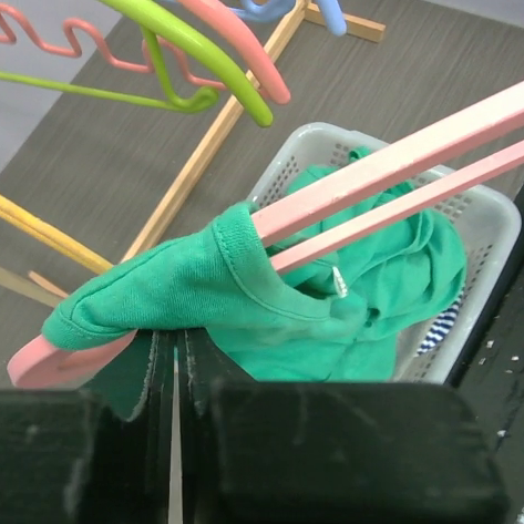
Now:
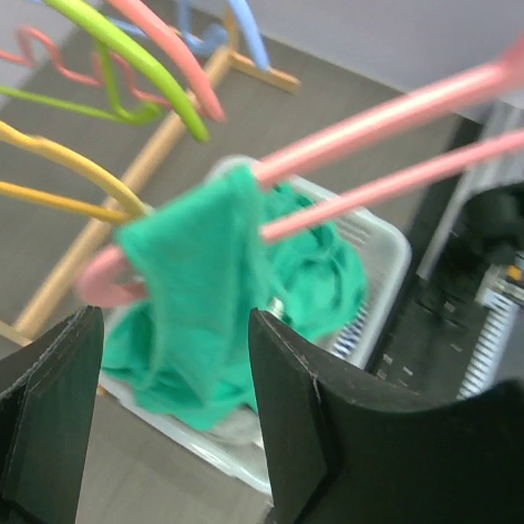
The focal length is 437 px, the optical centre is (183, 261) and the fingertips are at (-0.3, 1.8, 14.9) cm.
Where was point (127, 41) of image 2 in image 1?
[177, 24]
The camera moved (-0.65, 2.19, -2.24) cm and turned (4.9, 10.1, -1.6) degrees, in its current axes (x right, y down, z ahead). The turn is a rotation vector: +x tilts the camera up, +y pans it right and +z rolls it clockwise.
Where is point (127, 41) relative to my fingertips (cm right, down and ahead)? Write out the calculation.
Same point in image 1: (177, 24)
Lens distortion: small
Without the rotation = (177, 24) rotated by (-4.9, -10.1, 1.6) degrees = (107, 66)
Parallax in y = 66 - 41 = 25 px
Pixels from centre = 66 - 261 = -195 px
Depth = (focal length × move down - pixels from centre × move ahead) / parallax = (437 × 2.19 - (-195) × (-2.24)) / 25 = (957.03 - 436.8) / 25 = 520.23 / 25 = 20.8 cm
Right of the camera = (x - centre x) × depth / focal length = (127 - 183) × 20.8 / 437 = -2.7 cm
Down from the camera = (y - centre y) × depth / focal length = (41 - 261) × 20.8 / 437 = -10.5 cm
From the fingertips = (right, down, depth) - fingertips = (-2.7, -10.5, 20.8) - (-0.3, 1.8, 14.9) = (-2.4, -12.3, 5.9) cm
Would the fingertips close on that exact spot? no
